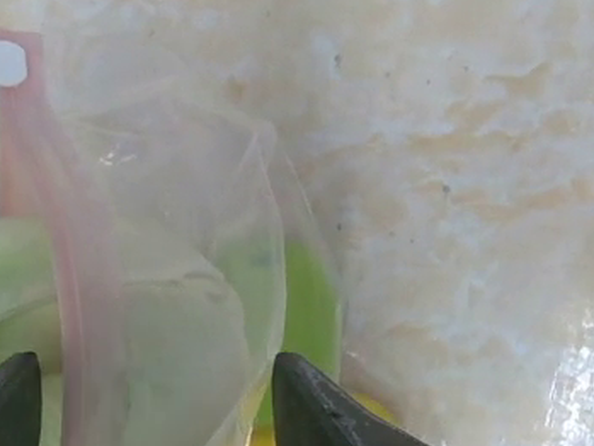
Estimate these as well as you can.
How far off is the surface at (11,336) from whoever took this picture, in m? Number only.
0.144

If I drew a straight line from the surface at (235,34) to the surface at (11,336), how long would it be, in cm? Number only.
27.6

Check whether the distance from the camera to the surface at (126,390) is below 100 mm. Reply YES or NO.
NO

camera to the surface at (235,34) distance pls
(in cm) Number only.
39.1

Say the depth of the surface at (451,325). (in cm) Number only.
36.1

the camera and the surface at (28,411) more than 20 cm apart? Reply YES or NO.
NO

